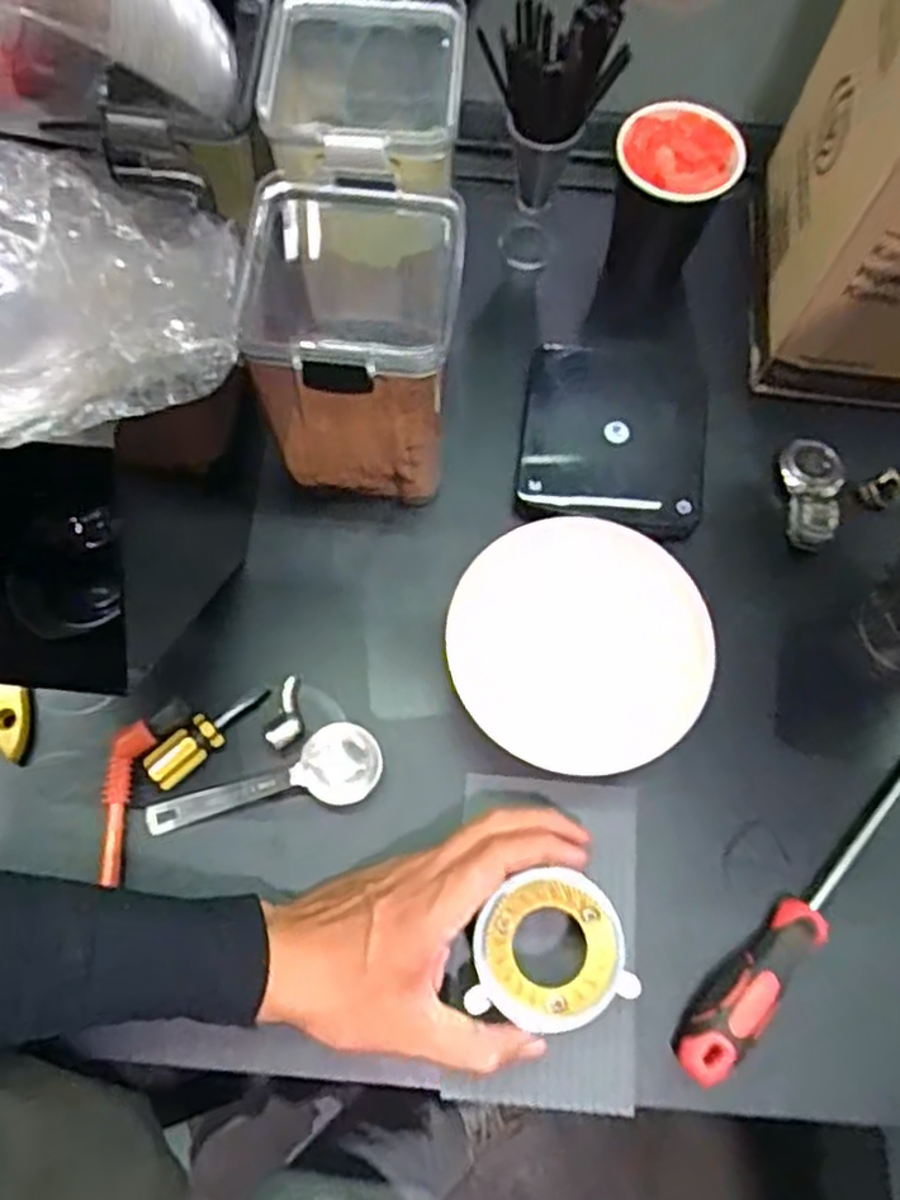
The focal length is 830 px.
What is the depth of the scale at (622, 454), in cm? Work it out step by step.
Endpoints: (654, 346), (655, 540)
True size ≈ 12.9 cm
Apparent size = √((655 − 654)² + (540 − 346)²) = 194 px
Depth = focal length × true size / apparent size = 830 × 12.9 / 194 = 55.2 cm
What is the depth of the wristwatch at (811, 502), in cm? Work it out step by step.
Endpoints: (801, 439), (817, 552)
True size ≈ 7.3 cm
Apparent size = √((817 − 801)² + (552 − 439)²) = 114 px
Depth = focal length × true size / apparent size = 830 × 7.3 / 114 = 53.1 cm
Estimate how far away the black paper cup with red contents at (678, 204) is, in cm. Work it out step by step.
Endpoints: (673, 100), (673, 285)
True size ≈ 12.5 cm
Apparent size = 285 − 100 = 185 px
Depth = focal length × true size / apparent size = 830 × 12.5 / 185 = 56.1 cm
